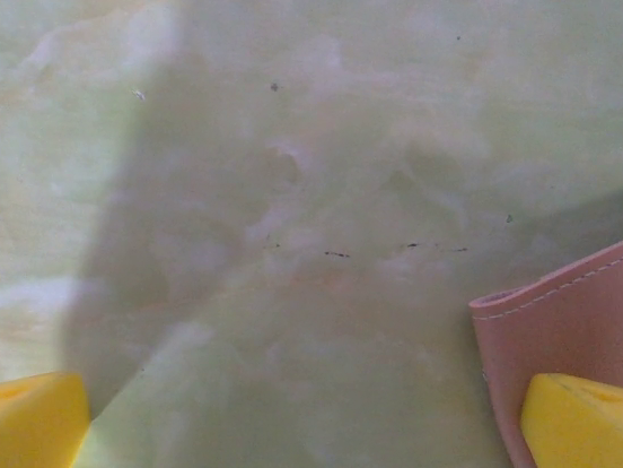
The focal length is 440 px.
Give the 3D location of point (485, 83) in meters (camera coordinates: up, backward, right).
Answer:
(0.035, -0.104, 0.041)

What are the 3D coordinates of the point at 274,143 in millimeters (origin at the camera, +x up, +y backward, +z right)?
(20, -99, -8)

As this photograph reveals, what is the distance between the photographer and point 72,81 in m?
0.10

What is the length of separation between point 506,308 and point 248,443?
0.06 meters

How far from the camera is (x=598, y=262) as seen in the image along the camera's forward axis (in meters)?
0.09

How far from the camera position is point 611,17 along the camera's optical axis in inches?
4.22

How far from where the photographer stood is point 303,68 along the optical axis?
10.1 centimetres

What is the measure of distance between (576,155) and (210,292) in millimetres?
90

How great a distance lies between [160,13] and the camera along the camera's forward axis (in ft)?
0.32

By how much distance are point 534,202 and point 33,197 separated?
113 mm

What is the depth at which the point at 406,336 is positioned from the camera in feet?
0.33

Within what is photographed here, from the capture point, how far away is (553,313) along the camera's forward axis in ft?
0.30

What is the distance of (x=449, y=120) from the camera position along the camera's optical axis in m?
0.10

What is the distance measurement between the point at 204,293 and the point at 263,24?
6.2 centimetres

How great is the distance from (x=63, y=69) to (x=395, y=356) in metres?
0.10

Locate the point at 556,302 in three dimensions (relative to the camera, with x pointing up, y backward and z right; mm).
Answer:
(-14, -92, 50)

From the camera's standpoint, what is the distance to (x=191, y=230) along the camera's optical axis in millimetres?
97

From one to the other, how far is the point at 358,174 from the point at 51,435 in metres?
0.08
